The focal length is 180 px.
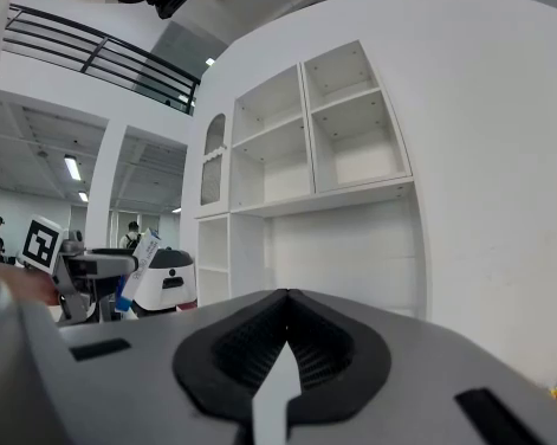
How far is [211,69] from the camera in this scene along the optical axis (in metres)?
1.98

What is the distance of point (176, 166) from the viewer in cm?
278.3

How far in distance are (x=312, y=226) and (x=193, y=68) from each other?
529.3 cm

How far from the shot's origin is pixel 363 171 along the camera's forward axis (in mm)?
686

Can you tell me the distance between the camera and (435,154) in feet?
1.24

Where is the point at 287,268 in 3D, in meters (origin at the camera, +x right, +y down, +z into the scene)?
(0.048, 0.237, 0.916)

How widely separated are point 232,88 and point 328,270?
70.49 inches

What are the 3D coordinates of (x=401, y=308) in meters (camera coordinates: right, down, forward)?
(0.465, 0.342, 0.571)

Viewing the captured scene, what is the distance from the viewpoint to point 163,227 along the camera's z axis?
6.97 m

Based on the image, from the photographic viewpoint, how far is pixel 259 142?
0.78m

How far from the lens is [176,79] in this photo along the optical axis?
2101mm

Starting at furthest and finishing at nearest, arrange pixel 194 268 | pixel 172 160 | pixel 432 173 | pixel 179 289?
pixel 172 160, pixel 194 268, pixel 179 289, pixel 432 173

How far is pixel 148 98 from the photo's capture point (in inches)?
64.45

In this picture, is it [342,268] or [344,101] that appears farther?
[342,268]

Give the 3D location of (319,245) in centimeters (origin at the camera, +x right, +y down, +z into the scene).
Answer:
(19.1, 10.9, 81.3)

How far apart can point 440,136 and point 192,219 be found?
6.173 feet

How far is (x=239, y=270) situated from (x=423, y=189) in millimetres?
751

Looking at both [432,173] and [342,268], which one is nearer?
[432,173]

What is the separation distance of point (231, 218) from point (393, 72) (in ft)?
3.25

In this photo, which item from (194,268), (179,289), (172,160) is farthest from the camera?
(172,160)

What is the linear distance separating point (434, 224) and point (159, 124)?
2640mm

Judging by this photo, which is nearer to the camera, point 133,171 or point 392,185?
point 392,185

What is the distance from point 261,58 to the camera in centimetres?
119.2
